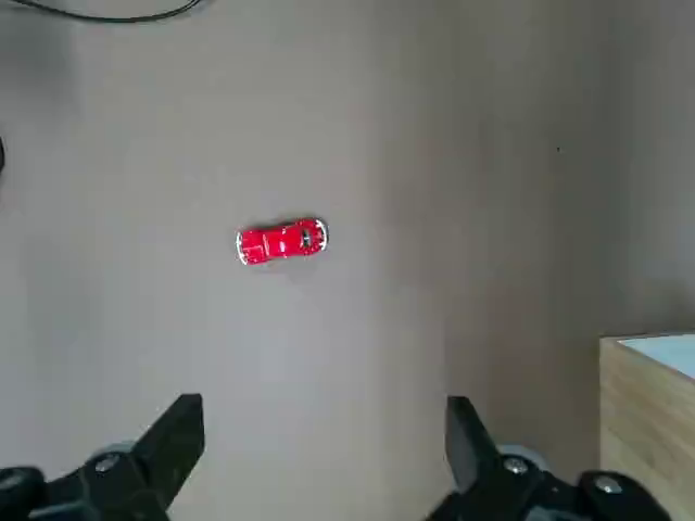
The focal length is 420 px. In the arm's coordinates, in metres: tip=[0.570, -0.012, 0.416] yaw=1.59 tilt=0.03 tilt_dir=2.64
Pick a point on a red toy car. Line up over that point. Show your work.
Red toy car: at (302, 238)
Where the gripper would land: (344, 272)
Gap right in the picture ≈ -0.052 m
Gap up in the picture ≈ 0.047 m
Picture right, in the arm's axes = (cos(yaw), sin(yaw)) = (cos(1.59), sin(1.59)) = (-0.019, 1.000)
Picture up, in the arm's axes = (-sin(yaw), cos(yaw)) = (-1.000, -0.019)
Move = gap right × picture right + gap up × picture up = -0.052 × (-0.019, 1.000) + 0.047 × (-1.000, -0.019) = (-0.046, -0.053) m
Goal = tip + move = (0.570, -0.012) + (-0.046, -0.053) = (0.524, -0.065) m
Length of the move = √((-0.046)² + (-0.053)²) = 0.070 m
Lined up before moving (within 0.02 m)? 0.070 ≥ 0.02, so no
